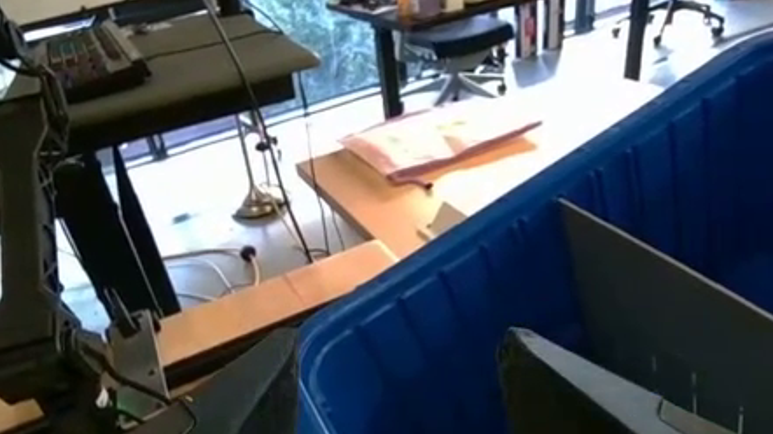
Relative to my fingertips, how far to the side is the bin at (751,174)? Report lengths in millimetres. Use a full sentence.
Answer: The side offset from the fingertips to the bin works out to 295 millimeters to the right.
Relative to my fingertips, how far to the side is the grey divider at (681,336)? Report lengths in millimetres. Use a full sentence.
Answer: The side offset from the fingertips to the grey divider at (681,336) works out to 182 millimeters to the right.
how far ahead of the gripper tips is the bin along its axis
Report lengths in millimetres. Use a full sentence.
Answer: The remaining forward travel before the fingers are even with the bin is 333 millimeters.
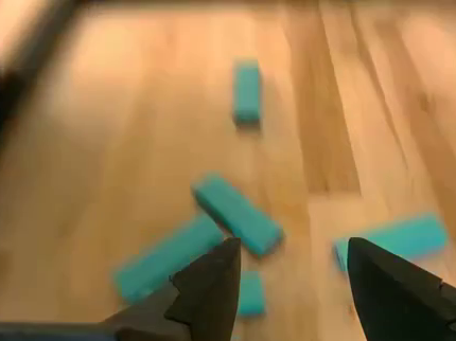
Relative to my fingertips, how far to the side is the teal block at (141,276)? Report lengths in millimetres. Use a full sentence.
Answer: The side offset from the fingertips to the teal block at (141,276) works out to 87 millimeters to the left.
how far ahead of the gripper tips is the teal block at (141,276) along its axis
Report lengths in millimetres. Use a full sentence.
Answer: The remaining forward travel before the fingers are even with the teal block at (141,276) is 92 millimeters.
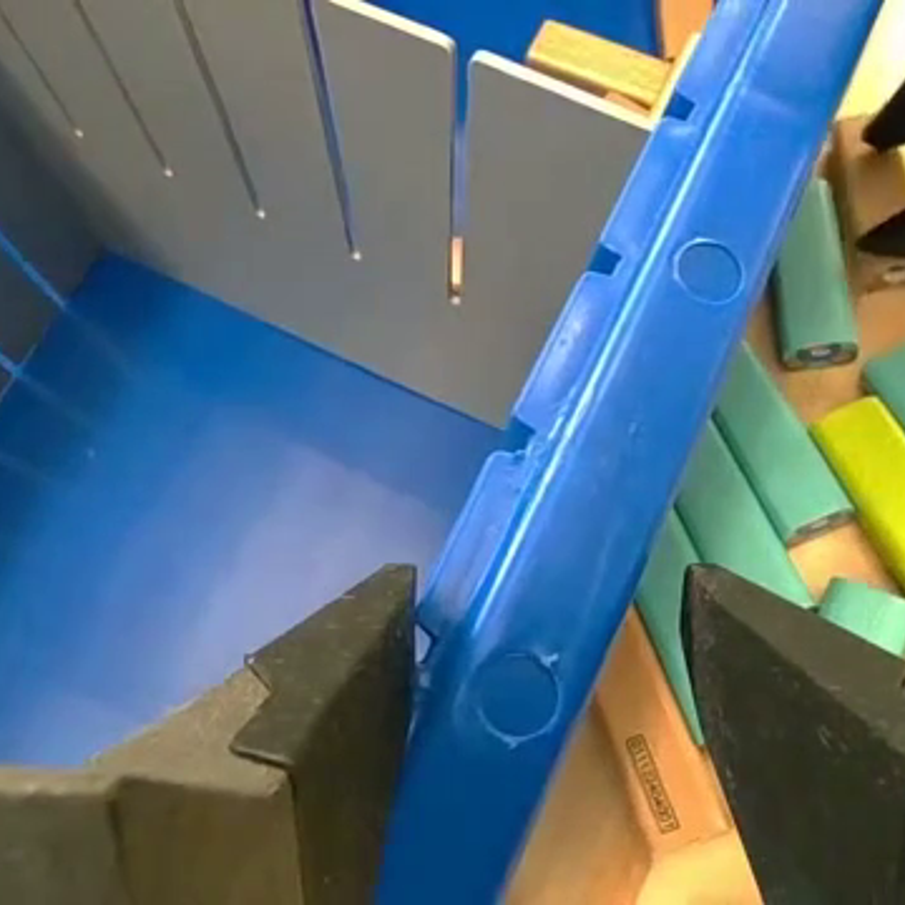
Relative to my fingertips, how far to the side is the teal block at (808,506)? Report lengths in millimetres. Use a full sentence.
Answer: The side offset from the fingertips to the teal block at (808,506) works out to 95 millimeters to the right.
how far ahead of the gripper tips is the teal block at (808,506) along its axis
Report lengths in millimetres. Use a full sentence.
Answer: The remaining forward travel before the fingers are even with the teal block at (808,506) is 139 millimeters.
